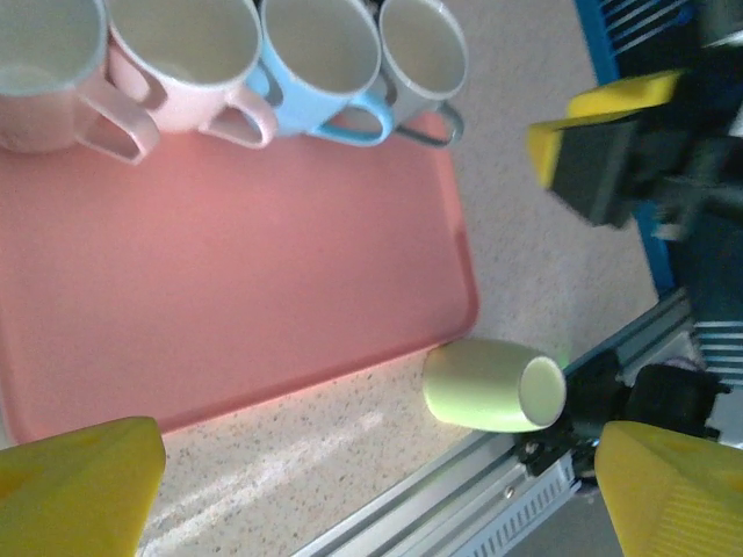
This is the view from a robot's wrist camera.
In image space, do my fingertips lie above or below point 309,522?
The fingertips appear above point 309,522 in the image.
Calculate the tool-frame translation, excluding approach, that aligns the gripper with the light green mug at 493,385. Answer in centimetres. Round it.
It's 9 centimetres to the right and 16 centimetres down in the gripper's frame.
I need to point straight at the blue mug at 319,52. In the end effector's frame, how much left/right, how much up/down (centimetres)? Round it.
Aligning the claw with the blue mug at 319,52 in gripper coordinates takes 4 centimetres to the left and 7 centimetres up.
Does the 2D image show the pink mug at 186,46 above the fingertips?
Yes.
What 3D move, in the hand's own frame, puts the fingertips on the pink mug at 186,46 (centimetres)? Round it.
The hand-frame displacement from the fingertips to the pink mug at 186,46 is 11 centimetres to the left, 7 centimetres up and 22 centimetres forward.
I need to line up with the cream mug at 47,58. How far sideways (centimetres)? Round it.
About 15 centimetres to the left.
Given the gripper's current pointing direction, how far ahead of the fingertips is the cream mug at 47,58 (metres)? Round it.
0.16 metres more.
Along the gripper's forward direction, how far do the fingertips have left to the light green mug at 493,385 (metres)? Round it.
I'd say 0.21 metres.
